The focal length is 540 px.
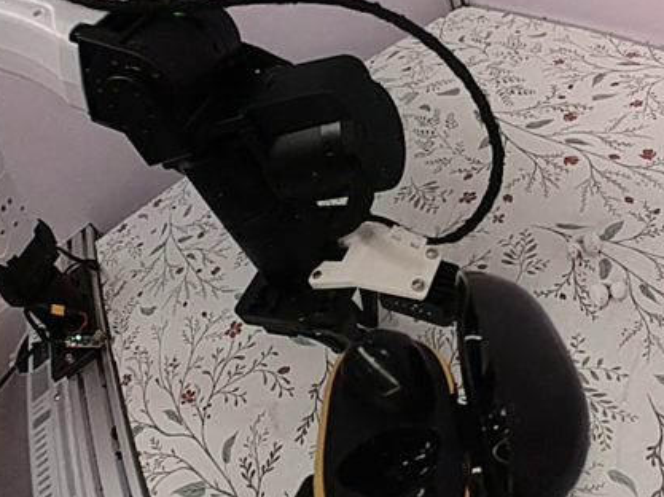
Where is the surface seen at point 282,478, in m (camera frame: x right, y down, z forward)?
(-0.038, 0.164, 0.366)

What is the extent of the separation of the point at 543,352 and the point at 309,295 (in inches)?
10.50

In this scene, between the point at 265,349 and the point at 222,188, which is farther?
the point at 265,349

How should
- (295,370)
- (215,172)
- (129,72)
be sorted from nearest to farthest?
(129,72), (215,172), (295,370)

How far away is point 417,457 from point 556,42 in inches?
27.41

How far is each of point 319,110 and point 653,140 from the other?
14.32 inches

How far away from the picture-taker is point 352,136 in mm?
246

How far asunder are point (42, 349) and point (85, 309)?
0.087 m

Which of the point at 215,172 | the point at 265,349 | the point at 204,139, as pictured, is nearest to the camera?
the point at 204,139

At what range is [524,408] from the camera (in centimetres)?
6.9

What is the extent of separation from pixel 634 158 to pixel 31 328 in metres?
0.747

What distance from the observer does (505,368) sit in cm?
7.4

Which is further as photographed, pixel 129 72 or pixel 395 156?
pixel 395 156

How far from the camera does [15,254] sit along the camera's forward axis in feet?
1.670

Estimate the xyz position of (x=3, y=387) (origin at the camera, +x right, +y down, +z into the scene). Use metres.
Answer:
(-0.417, 0.178, 0.590)

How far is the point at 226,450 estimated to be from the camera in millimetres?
402

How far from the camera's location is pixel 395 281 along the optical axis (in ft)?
1.031

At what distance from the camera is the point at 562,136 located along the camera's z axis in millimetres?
498

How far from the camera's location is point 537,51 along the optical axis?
2.088ft

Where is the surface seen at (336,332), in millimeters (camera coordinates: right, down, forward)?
(3, 54, 347)

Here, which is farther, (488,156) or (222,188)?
(488,156)

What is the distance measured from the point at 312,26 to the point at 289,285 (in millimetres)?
592

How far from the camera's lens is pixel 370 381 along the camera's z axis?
8.3 cm
